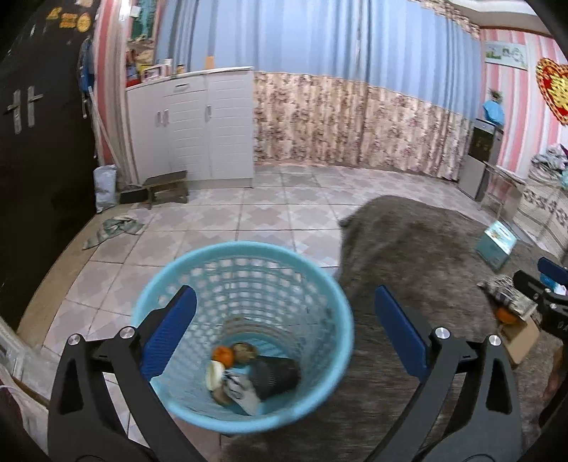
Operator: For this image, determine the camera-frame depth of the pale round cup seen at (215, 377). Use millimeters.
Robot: Approximately 313 mm.
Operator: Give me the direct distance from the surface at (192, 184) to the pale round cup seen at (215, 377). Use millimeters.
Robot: Best guess: 1557 mm.
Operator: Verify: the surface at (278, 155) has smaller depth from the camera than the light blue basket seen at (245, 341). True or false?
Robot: false
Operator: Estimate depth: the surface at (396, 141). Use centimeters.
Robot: Somewhere near 214.6 cm.
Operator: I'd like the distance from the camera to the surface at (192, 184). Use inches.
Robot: The depth is 63.8 in.
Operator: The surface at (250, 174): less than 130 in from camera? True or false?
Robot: true
